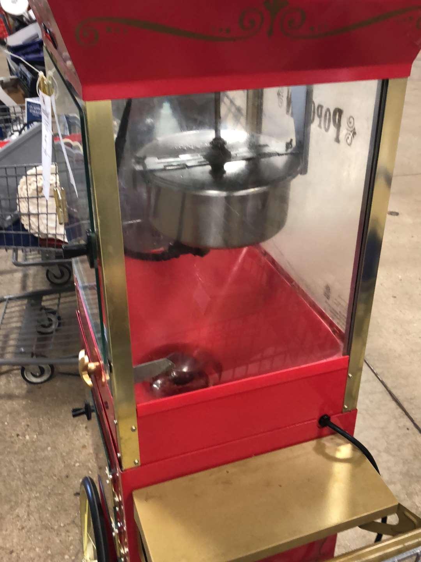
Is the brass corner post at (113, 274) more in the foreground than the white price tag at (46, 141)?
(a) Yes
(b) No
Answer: (a) Yes
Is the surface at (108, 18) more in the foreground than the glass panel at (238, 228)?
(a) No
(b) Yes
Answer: (b) Yes
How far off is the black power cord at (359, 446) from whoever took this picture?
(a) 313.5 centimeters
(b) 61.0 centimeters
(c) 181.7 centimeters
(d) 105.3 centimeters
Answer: (d) 105.3 centimeters
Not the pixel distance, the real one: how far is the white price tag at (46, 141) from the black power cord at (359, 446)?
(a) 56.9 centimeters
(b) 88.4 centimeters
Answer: (a) 56.9 centimeters
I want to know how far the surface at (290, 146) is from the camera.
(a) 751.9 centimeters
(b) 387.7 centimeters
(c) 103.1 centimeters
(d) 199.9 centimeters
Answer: (c) 103.1 centimeters
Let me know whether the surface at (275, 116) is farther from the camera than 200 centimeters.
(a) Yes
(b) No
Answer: (b) No
